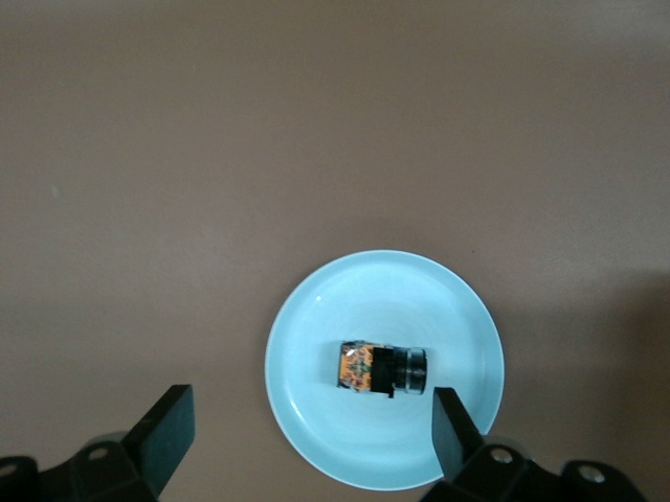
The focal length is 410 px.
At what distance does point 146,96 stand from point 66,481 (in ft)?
1.13

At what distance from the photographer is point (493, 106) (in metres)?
0.35

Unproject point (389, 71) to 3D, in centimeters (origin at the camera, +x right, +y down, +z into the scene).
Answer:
(4.5, -16.2, 35.5)

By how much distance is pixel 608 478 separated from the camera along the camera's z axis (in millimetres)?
93

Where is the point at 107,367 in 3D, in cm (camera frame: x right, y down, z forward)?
(-19.7, 9.6, 34.3)

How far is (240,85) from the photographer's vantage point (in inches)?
14.12

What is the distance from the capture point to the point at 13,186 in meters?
0.36

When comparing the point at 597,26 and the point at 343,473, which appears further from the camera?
the point at 597,26

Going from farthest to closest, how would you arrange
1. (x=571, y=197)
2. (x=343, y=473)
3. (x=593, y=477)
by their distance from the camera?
(x=571, y=197), (x=343, y=473), (x=593, y=477)

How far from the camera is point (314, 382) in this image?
332 mm

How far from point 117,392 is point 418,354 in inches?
9.96

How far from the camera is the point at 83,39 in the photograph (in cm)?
36.7

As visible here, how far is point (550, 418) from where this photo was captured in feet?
1.08

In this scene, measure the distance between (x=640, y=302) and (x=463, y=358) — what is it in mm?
156

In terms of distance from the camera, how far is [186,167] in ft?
1.16

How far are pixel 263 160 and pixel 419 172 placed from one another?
13.5cm

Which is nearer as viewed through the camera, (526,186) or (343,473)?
(343,473)

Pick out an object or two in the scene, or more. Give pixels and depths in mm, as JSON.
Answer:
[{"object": "plate", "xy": [315, 346], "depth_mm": 334}, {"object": "switch", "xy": [382, 370], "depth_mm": 305}]
